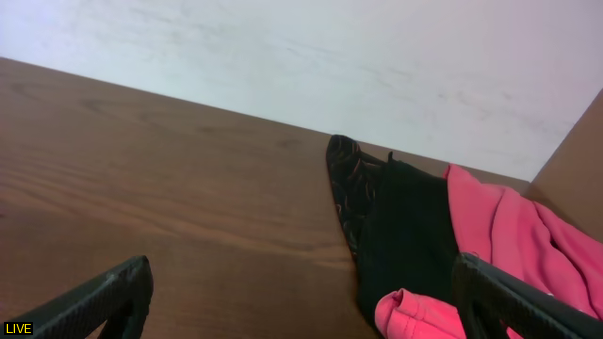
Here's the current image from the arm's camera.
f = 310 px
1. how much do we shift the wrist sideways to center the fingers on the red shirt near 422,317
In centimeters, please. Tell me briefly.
Something like 9 cm to the right.
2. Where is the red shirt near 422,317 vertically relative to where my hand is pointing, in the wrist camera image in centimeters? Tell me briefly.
Offset is 13 cm down.
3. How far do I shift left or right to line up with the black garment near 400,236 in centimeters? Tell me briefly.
About 12 cm to the right.
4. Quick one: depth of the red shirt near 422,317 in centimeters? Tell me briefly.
23 cm, roughly.
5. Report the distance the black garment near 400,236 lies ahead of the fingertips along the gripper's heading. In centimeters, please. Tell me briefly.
Looks like 23 cm.
